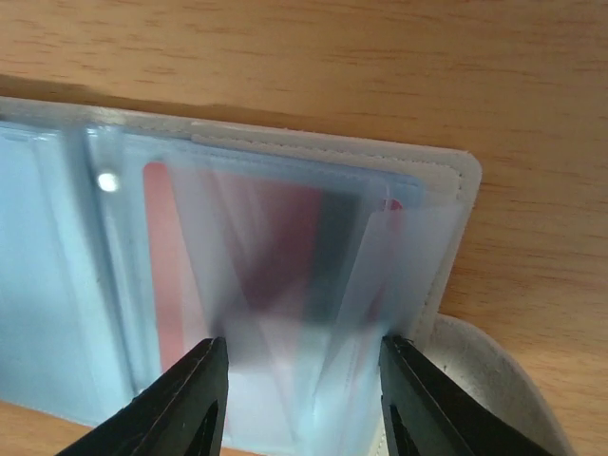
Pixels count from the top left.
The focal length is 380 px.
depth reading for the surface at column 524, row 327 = 0.090 meters.
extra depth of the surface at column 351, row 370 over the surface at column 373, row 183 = 0.023 meters.
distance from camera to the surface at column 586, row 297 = 0.084 meters.
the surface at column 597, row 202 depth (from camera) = 0.074 meters.
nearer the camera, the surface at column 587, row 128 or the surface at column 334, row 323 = The surface at column 587, row 128.
